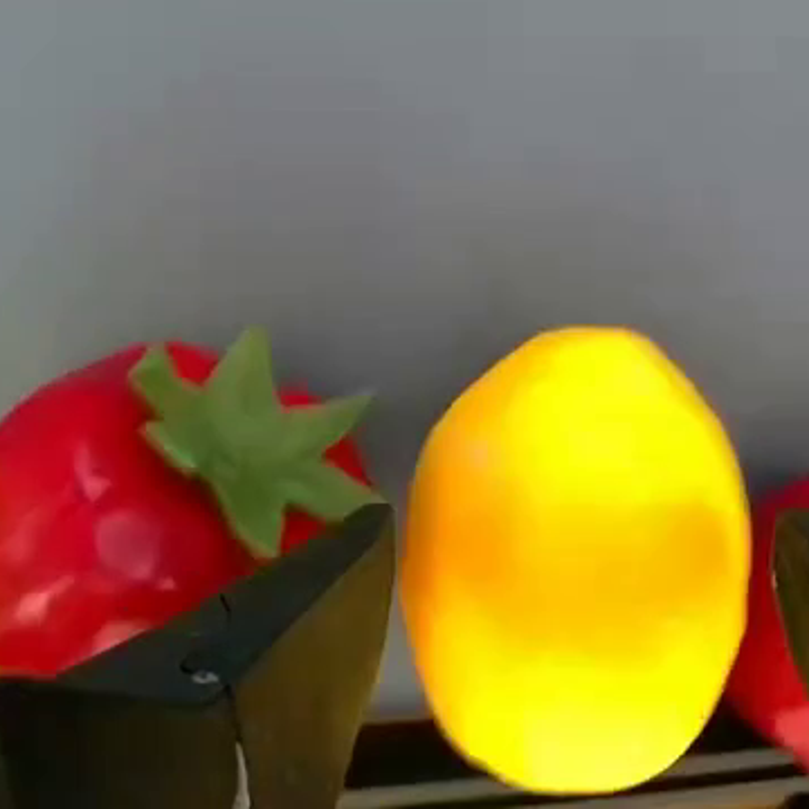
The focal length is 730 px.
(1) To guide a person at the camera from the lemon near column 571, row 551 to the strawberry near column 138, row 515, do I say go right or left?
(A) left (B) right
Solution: A
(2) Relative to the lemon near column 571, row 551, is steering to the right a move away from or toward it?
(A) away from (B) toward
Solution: B
